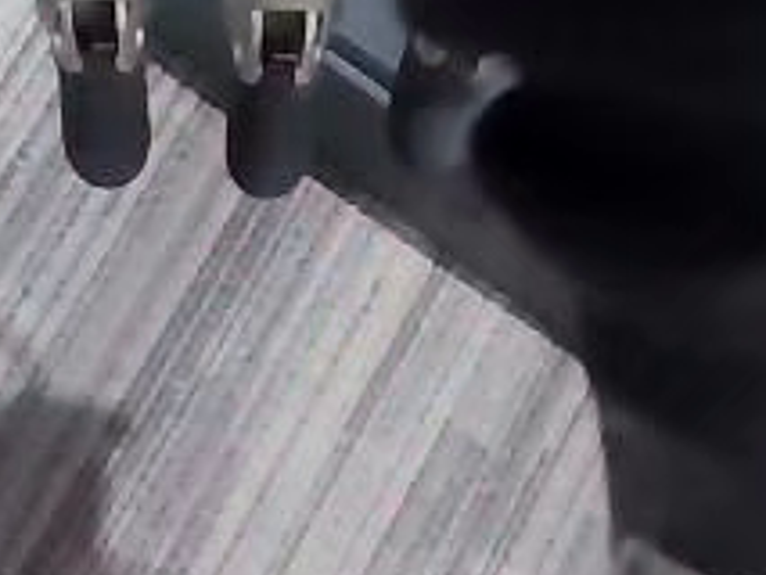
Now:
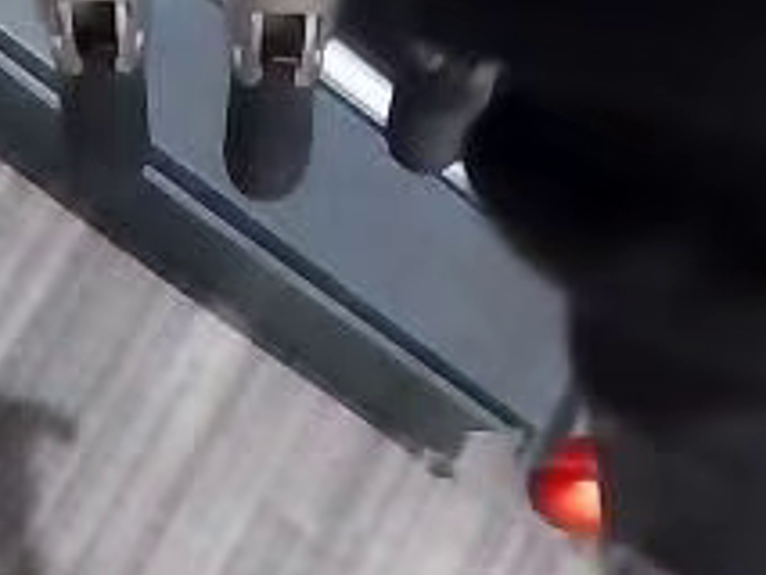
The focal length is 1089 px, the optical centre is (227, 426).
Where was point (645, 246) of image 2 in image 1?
on the gripper
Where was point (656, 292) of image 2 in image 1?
on the gripper
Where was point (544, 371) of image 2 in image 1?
hidden
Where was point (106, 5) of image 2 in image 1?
on the gripper
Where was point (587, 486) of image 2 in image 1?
out of view
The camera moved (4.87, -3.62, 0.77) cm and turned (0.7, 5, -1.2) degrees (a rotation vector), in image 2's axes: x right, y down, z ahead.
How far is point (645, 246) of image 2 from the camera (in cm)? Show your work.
Match in image 1: it moves with the camera, so can't triangulate
Estimated depth ≈ 7.1 cm
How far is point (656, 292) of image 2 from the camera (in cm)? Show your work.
Match in image 1: it moves with the camera, so can't triangulate
Estimated depth ≈ 7.2 cm
